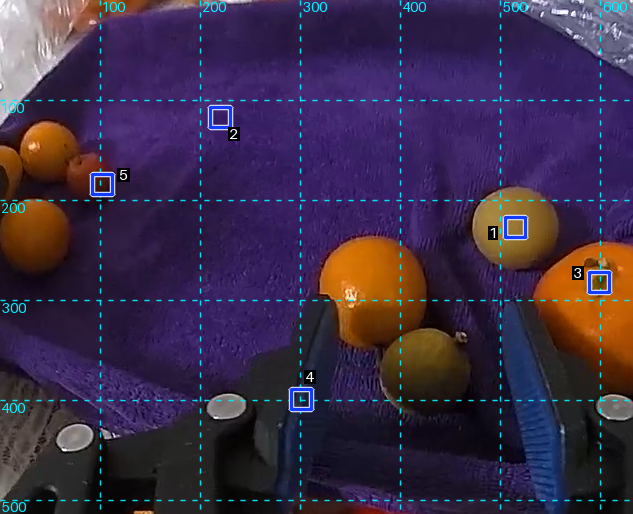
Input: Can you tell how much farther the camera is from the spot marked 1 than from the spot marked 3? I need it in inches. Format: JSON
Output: {"value_in": 1.4}
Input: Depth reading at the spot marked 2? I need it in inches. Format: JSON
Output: {"value_in": 9.8}
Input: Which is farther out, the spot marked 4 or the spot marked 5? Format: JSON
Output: {"value": "spot marked 5"}
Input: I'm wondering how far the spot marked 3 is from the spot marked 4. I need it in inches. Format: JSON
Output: {"value_in": 2.9}
